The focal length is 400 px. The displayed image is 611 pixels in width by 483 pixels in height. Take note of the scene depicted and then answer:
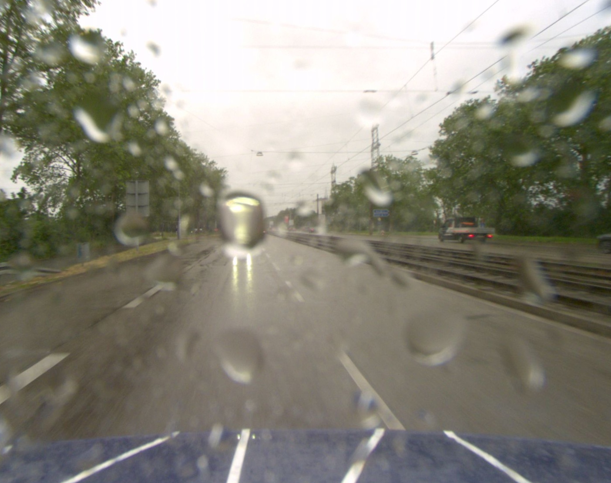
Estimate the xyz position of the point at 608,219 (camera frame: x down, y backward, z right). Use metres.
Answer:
(-1.92, -37.31, 24.61)

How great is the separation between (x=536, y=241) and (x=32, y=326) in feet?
112

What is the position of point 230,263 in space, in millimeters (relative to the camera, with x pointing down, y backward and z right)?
(1004, -17865, -3594)

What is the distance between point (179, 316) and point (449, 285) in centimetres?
605

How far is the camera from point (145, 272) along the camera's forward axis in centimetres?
1448

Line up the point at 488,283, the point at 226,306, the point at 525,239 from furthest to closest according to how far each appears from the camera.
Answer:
the point at 525,239
the point at 488,283
the point at 226,306

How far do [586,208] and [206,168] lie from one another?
5945cm

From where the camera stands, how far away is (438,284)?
32.6 feet

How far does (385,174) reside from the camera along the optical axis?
7337cm

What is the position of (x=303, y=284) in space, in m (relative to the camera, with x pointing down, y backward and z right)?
(1.11, -10.51, -0.16)

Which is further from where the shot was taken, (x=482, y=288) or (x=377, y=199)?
(x=377, y=199)

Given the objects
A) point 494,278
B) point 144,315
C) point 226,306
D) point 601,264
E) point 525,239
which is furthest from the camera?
point 525,239

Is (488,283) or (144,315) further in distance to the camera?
(488,283)

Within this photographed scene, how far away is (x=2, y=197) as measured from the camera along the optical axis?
1689 cm

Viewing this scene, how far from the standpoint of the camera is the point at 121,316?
23.6ft

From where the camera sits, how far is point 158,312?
7541mm

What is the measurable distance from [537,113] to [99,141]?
34.5 meters

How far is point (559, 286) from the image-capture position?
984 cm

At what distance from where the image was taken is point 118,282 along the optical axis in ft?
39.1

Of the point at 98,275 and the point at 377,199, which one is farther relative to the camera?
the point at 377,199

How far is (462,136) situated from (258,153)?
27574 millimetres

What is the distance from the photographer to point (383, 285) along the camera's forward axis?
1019cm

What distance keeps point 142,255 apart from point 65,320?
16.0 m
